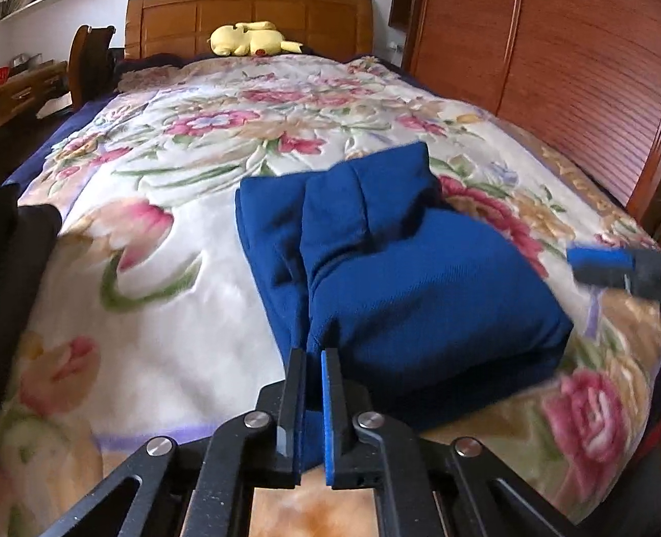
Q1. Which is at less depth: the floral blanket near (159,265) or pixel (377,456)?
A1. pixel (377,456)

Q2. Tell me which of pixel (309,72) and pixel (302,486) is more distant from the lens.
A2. pixel (309,72)

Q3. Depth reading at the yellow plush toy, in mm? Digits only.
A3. 1207

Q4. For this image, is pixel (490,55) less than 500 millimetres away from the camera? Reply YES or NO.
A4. NO

